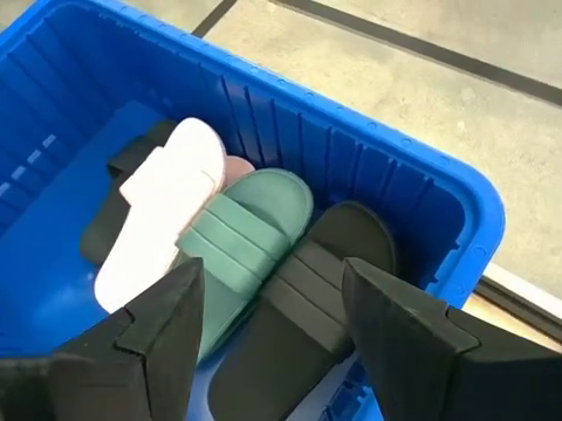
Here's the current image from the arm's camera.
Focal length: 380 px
From the camera's point of view, which is nearer: the point at (506, 179) or the point at (312, 386)?
The point at (312, 386)

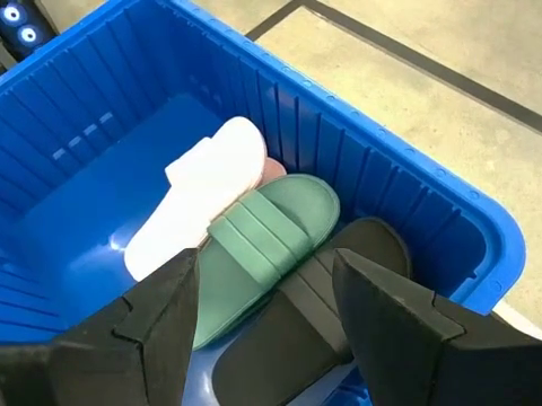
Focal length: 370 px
From the camera's point of view, which is nearer: the point at (99, 122) or the point at (265, 29)?
The point at (99, 122)

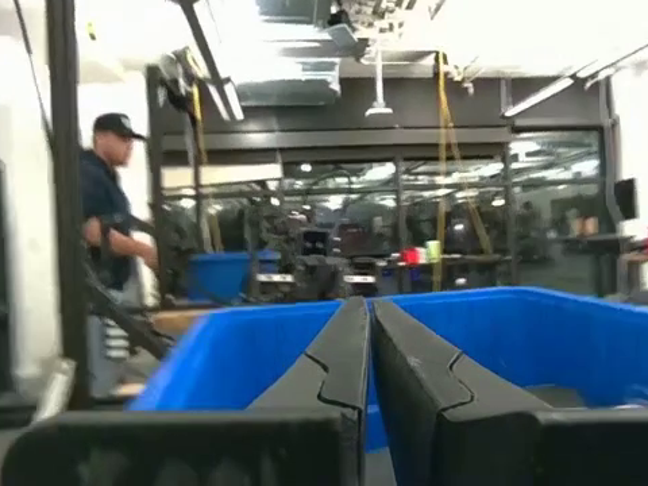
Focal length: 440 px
From the camera's point of view, which is nearer: the point at (191, 280) or the point at (308, 143)?
The point at (191, 280)

